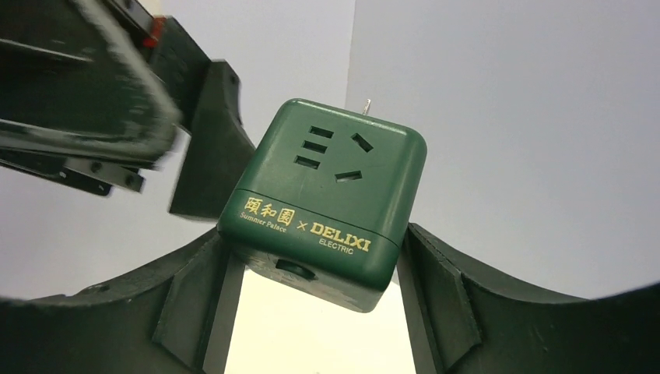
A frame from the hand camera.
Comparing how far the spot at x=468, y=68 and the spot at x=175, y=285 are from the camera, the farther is the spot at x=468, y=68.
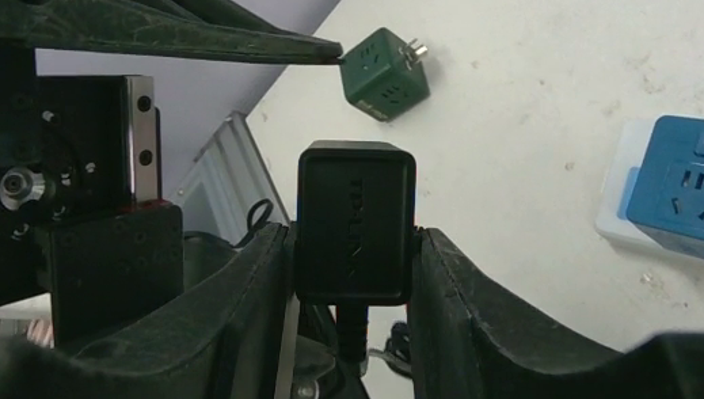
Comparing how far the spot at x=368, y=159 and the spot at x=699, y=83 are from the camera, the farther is the spot at x=699, y=83.
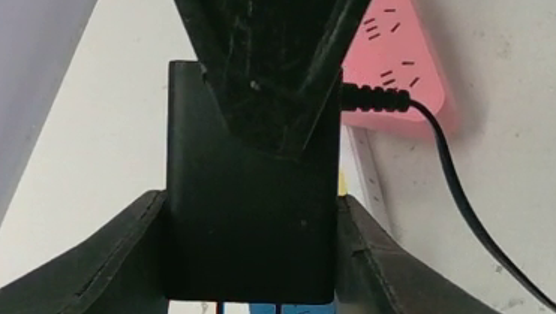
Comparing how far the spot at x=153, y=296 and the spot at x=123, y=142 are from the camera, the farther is the spot at x=123, y=142.
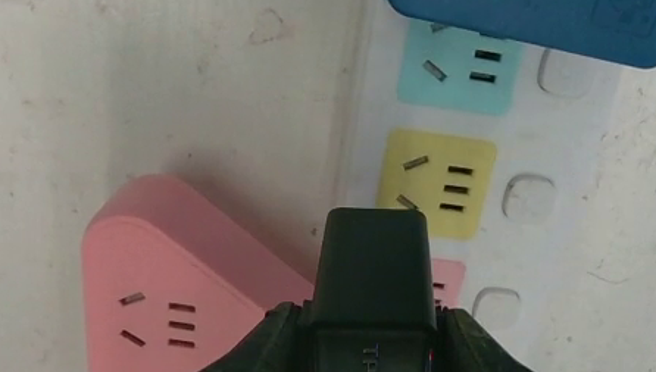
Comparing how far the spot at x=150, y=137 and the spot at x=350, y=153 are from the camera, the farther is the spot at x=150, y=137.
